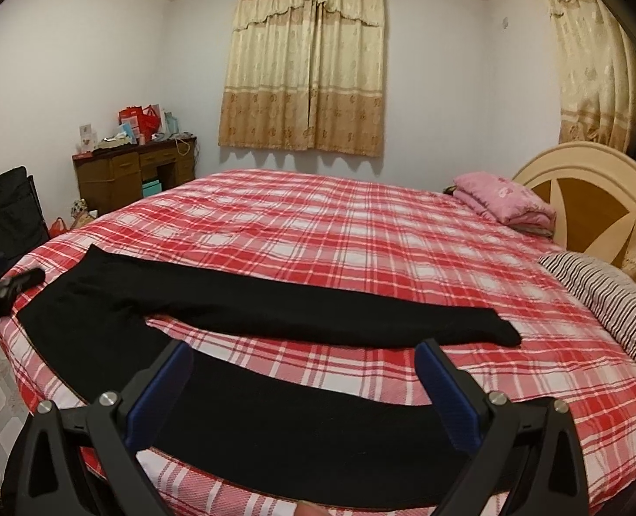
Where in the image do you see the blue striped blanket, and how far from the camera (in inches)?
No blue striped blanket in view, so I can't say.

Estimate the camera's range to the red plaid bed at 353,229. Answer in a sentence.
The red plaid bed at 353,229 has a depth from the camera of 28.9 inches.

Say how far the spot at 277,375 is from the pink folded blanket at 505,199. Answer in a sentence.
The spot at 277,375 and the pink folded blanket at 505,199 are 48.4 inches apart.

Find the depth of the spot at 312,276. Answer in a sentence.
In camera coordinates, the spot at 312,276 has a depth of 19.8 inches.

